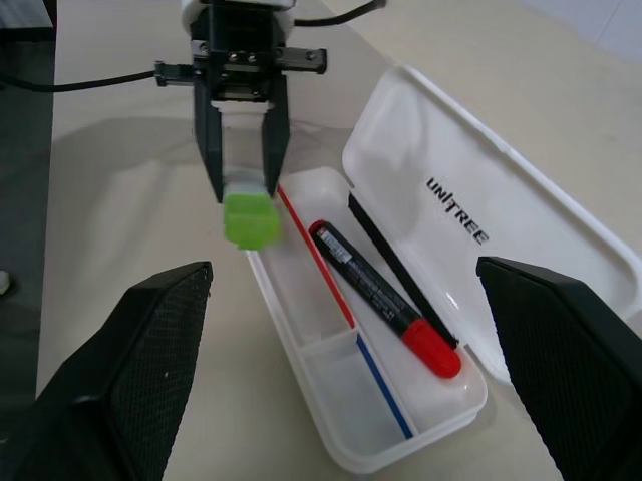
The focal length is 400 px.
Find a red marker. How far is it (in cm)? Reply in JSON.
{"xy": [415, 331], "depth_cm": 21.3}
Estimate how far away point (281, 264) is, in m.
0.25
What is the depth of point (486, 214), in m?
0.20
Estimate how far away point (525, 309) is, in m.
0.08
